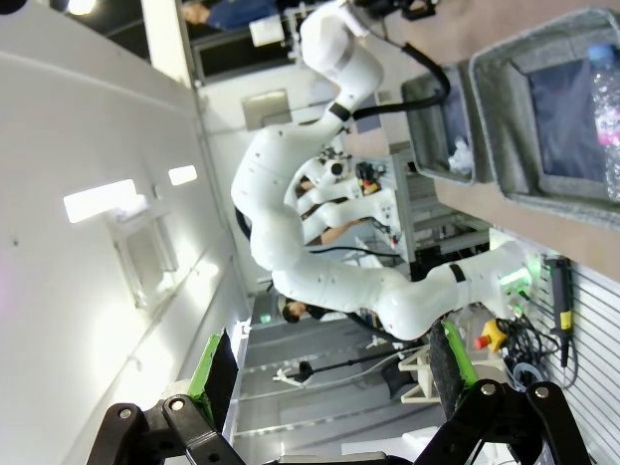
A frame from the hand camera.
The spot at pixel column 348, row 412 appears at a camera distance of 11.1 ft.
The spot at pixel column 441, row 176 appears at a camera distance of 2.4 ft.
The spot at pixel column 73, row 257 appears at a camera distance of 6.7 ft.
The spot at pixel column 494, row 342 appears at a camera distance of 3.1 ft.
